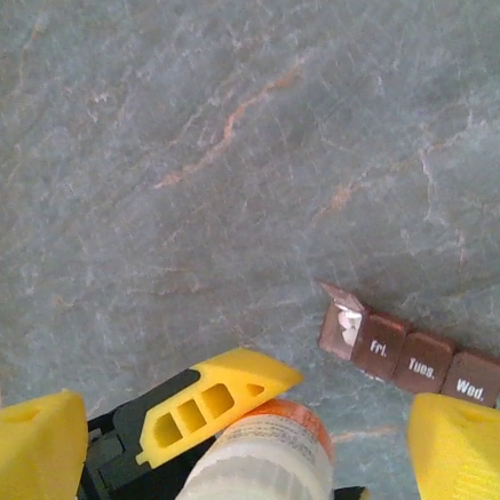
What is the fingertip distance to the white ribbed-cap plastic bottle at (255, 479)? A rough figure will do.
1 in from the fingertips.
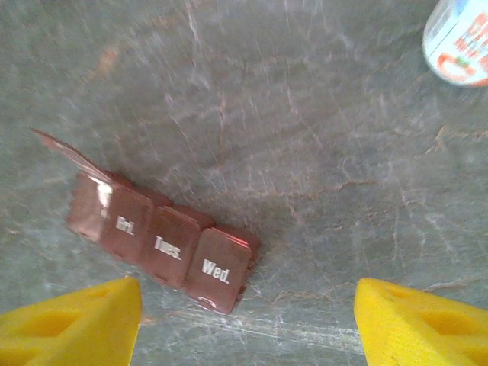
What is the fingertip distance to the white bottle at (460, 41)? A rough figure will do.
4 in from the fingertips.
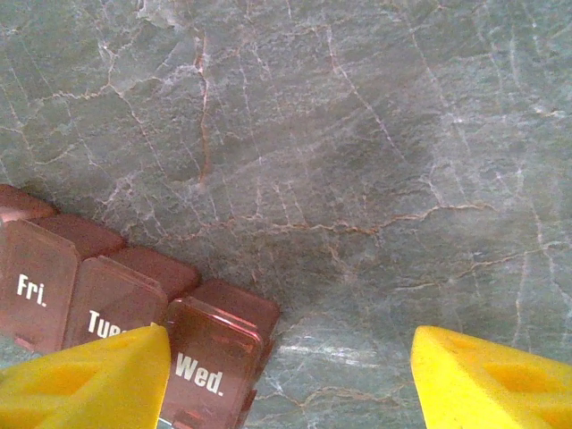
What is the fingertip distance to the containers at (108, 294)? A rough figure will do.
2 in from the fingertips.
